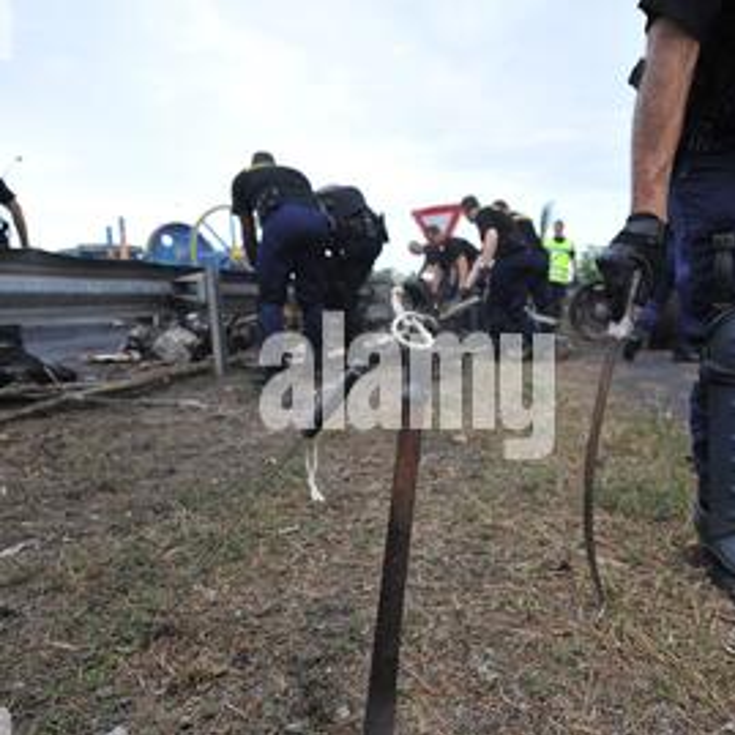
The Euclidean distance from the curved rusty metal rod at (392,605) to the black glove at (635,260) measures 0.612m.
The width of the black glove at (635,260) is 0.092m.
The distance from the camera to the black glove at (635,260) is 1.191m.
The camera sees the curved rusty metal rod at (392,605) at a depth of 0.951m.
